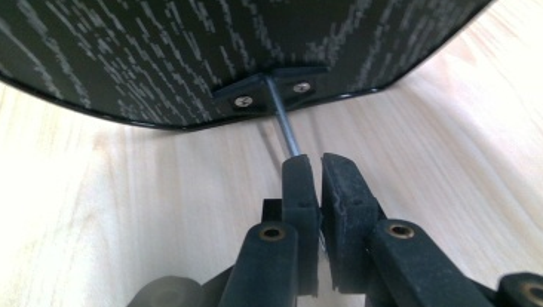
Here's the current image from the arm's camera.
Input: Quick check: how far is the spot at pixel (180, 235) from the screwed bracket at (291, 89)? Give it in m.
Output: 0.069 m
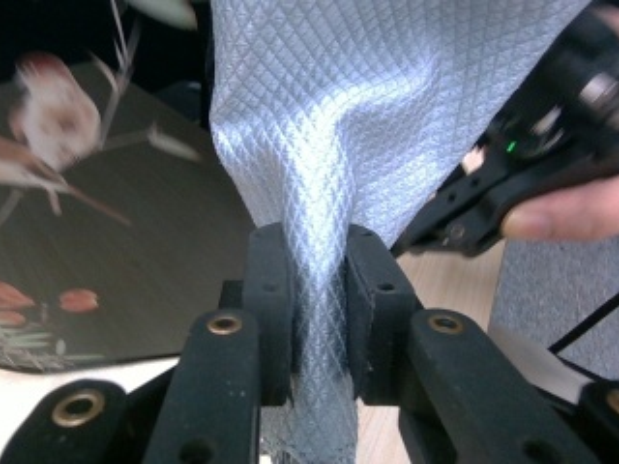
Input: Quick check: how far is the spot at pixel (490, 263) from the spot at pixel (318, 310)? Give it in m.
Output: 0.253 m
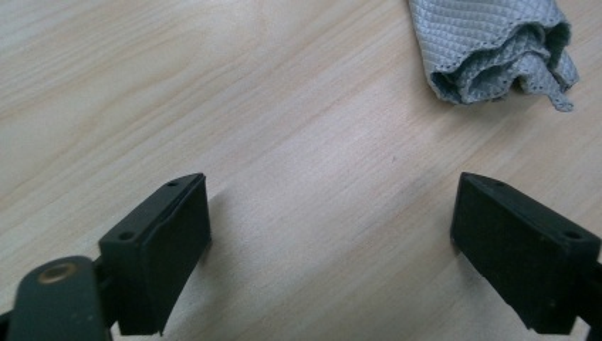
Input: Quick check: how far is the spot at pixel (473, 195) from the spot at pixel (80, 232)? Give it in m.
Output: 0.123 m
